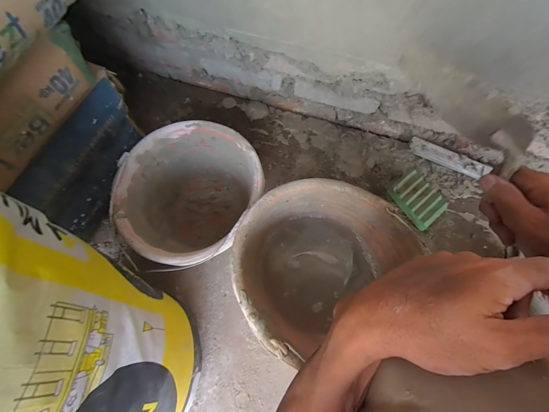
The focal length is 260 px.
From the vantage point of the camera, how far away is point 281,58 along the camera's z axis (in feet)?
1.655

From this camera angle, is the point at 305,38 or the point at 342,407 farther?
the point at 305,38

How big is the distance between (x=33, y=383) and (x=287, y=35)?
52.1cm

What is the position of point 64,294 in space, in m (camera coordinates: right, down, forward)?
(-0.186, 0.078, 0.232)

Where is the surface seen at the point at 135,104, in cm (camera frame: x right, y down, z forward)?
(-33.8, -24.7, 63.7)

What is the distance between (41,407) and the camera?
20.3 centimetres

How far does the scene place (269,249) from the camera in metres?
0.470

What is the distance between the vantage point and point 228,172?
55.1 centimetres

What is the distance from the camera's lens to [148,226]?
46.6cm

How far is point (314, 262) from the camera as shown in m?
0.471

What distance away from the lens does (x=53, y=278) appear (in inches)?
8.91

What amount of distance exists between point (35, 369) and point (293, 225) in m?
0.371

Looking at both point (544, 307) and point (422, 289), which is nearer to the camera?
point (422, 289)

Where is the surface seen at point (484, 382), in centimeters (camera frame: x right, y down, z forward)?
(12.5, 10.5, 15.6)

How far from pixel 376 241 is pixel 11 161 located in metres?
0.527

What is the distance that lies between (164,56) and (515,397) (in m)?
0.751

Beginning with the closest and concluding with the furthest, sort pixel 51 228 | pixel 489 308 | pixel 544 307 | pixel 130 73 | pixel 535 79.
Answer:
pixel 489 308 → pixel 51 228 → pixel 535 79 → pixel 544 307 → pixel 130 73

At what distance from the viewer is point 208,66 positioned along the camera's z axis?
598 millimetres

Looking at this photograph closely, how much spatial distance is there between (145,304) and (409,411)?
0.315 m

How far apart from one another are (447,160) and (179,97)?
0.658m

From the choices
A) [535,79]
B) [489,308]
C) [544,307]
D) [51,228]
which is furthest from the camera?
[544,307]

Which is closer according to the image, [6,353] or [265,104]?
[6,353]

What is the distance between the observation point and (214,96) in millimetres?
665
